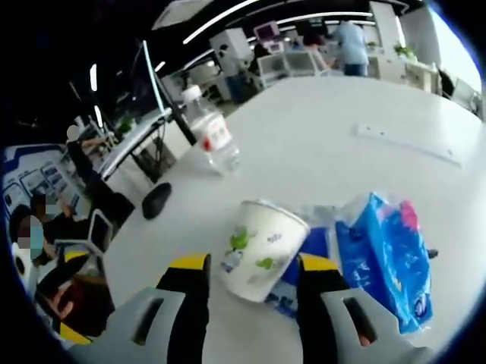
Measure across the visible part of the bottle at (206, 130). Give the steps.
Real size ≈ 5.6 cm
Opposite edges: (195, 137), (225, 121)
Size in the image = √((225 − 195)² + (137 − 121)²) = 34 px
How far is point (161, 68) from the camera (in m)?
3.50
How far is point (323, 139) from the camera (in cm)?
28.7
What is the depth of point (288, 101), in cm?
47.9
